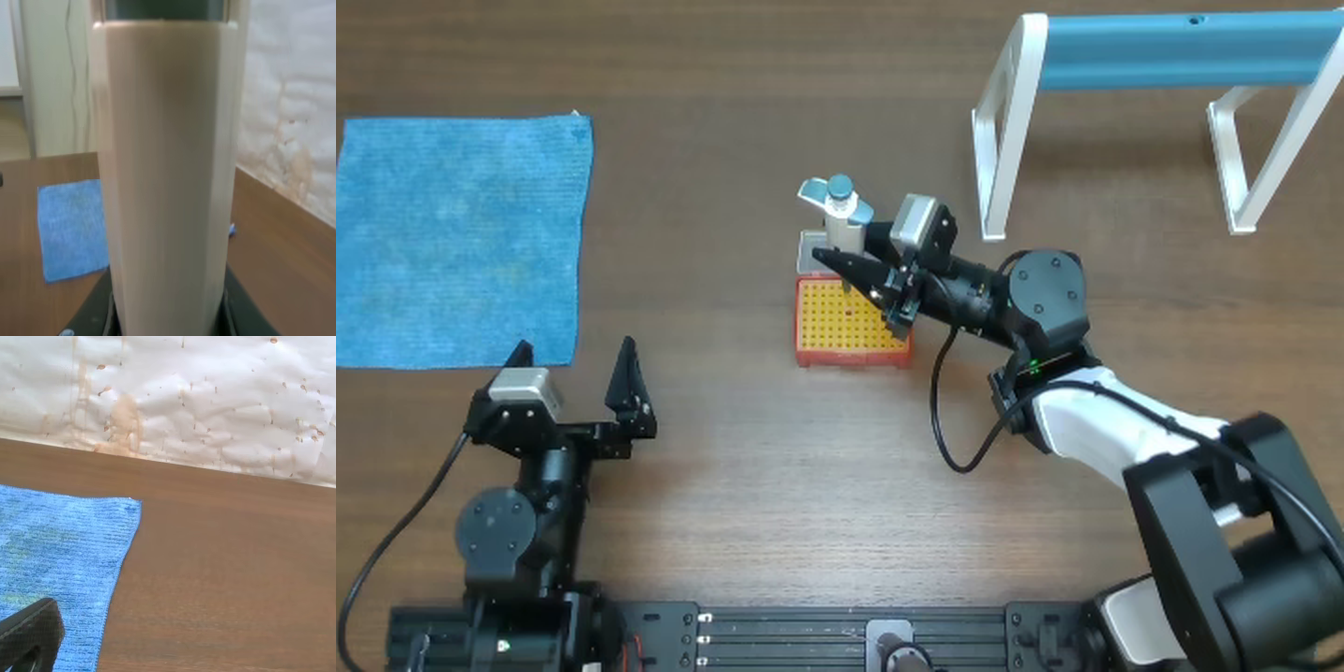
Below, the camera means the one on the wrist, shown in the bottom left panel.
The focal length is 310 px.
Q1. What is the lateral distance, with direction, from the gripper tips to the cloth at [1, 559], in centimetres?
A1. Left: 22.2 cm

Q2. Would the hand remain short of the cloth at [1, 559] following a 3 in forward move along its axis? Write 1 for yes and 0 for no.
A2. 1

